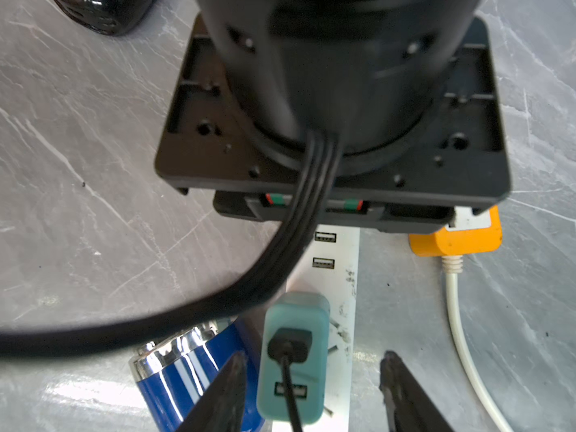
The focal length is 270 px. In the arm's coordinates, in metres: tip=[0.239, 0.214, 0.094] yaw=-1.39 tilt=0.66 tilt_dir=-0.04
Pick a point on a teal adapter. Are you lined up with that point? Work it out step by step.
Teal adapter: pixel (308, 370)
Where the gripper would land, going straight down: (312, 358)
Gap right in the picture ≈ 0.000 m
Gap up in the picture ≈ -0.007 m
Picture right, in the arm's axes = (cos(yaw), sin(yaw)) = (cos(-1.39), sin(-1.39)) = (0.180, -0.984)
Picture up, in the arm's axes = (-sin(yaw), cos(yaw)) = (0.984, 0.180)
Move = gap right × picture right + gap up × picture up = 0.000 × (0.180, -0.984) + (-0.007) × (0.984, 0.180) = (-0.007, -0.001) m
Goal = tip + move = (0.239, 0.214) + (-0.007, -0.001) = (0.232, 0.213) m
Length of the move = √((-0.007)² + (-0.001)²) = 0.007 m
Lined up (within 0.02 m)? 0.007 < 0.02, so yes
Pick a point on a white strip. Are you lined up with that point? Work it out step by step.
White strip: pixel (340, 268)
Where the gripper would land, going straight down: (312, 358)
Gap right in the picture ≈ 0.024 m
Gap up in the picture ≈ 0.031 m
Picture right, in the arm's axes = (cos(yaw), sin(yaw)) = (cos(-1.39), sin(-1.39)) = (0.180, -0.984)
Picture up, in the arm's axes = (-sin(yaw), cos(yaw)) = (0.984, 0.180)
Move = gap right × picture right + gap up × picture up = 0.024 × (0.180, -0.984) + 0.031 × (0.984, 0.180) = (0.035, -0.018) m
Goal = tip + move = (0.239, 0.214) + (0.035, -0.018) = (0.274, 0.196) m
Length of the move = √(0.035² + (-0.018)²) = 0.039 m
Lined up (within 0.02 m)? 0.039 ≥ 0.02, so no
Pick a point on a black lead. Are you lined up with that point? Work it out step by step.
Black lead: pixel (292, 395)
Where the gripper would land, going straight down: (312, 358)
Gap right in the picture ≈ -0.009 m
Gap up in the picture ≈ -0.009 m
Picture right, in the arm's axes = (cos(yaw), sin(yaw)) = (cos(-1.39), sin(-1.39)) = (0.180, -0.984)
Picture up, in the arm's axes = (-sin(yaw), cos(yaw)) = (0.984, 0.180)
Move = gap right × picture right + gap up × picture up = -0.009 × (0.180, -0.984) + (-0.009) × (0.984, 0.180) = (-0.010, 0.007) m
Goal = tip + move = (0.239, 0.214) + (-0.010, 0.007) = (0.229, 0.221) m
Length of the move = √((-0.010)² + 0.007²) = 0.012 m
Lined up (within 0.02 m)? 0.012 < 0.02, so yes
